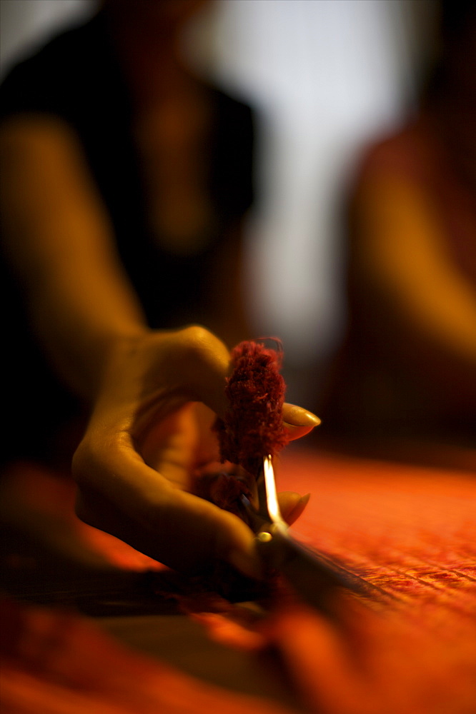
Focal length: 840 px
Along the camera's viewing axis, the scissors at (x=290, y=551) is 12.1 inches out.
